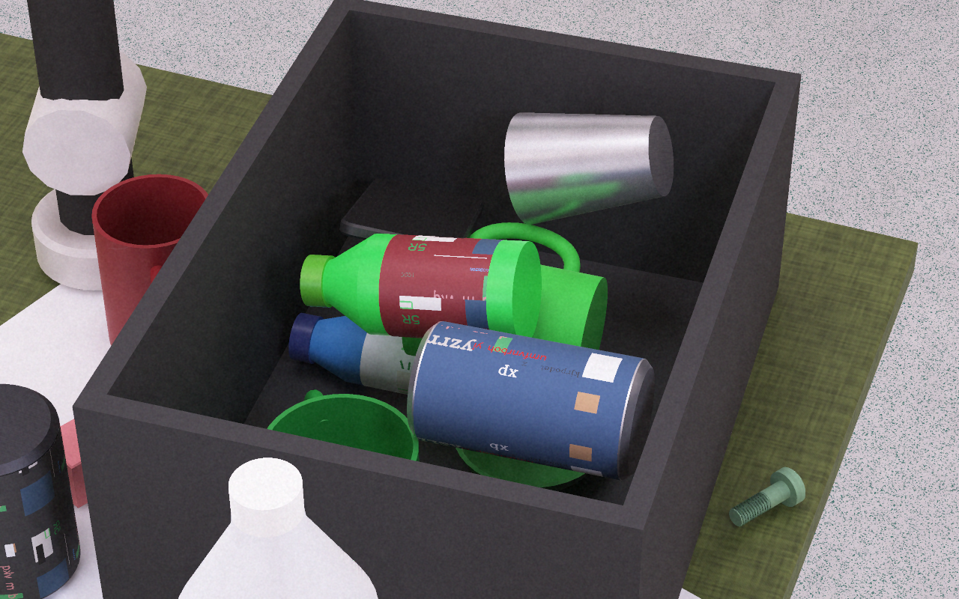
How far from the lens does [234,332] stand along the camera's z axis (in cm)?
135.7

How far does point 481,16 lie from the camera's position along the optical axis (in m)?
2.886

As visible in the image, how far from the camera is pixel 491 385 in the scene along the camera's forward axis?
3.964 feet

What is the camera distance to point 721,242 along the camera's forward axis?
1274 mm

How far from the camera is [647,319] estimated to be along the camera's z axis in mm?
1479

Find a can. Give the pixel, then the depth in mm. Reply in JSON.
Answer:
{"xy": [531, 400], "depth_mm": 1203}

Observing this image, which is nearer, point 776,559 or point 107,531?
point 107,531

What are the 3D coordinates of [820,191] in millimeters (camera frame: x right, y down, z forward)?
(387, -123, 2611)

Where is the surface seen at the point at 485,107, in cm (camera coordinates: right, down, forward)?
(0.4, -12.3, 146.9)

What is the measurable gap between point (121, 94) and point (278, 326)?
17.8 cm

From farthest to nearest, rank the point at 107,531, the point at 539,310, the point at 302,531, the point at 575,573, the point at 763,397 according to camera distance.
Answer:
the point at 763,397 → the point at 539,310 → the point at 107,531 → the point at 575,573 → the point at 302,531

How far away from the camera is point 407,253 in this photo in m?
1.288

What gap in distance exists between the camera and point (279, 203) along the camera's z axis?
1.392m

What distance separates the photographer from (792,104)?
1381 millimetres

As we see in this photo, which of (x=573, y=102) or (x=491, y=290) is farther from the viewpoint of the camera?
(x=573, y=102)

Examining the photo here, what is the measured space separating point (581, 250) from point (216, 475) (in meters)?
0.419

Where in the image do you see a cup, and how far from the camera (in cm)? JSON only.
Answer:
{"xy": [584, 162], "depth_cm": 135.6}

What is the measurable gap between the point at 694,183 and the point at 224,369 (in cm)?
32.6

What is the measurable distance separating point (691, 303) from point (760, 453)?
13.9cm
